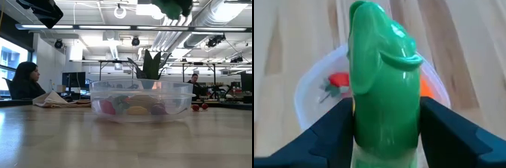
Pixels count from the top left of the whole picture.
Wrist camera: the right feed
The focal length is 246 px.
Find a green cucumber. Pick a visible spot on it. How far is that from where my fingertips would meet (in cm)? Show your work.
Where the fingertips would meet: pixel (389, 108), depth: about 10.9 cm
Green cucumber: pixel (379, 65), depth: about 8.7 cm
Forward = object depth - fingertip depth = 8.7 - 10.9 = -2.2 cm
Right of the fingertips: about -0.6 cm
Down from the fingertips: about -1.9 cm
Distance = sqrt(forward^2 + right^2 + down^2) = sqrt((-2.2)^2 + (-0.6)^2 + (-1.9)^2) = 3.0 cm
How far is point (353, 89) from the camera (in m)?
0.092
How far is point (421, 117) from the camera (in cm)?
9.8
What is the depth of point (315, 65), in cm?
37.1
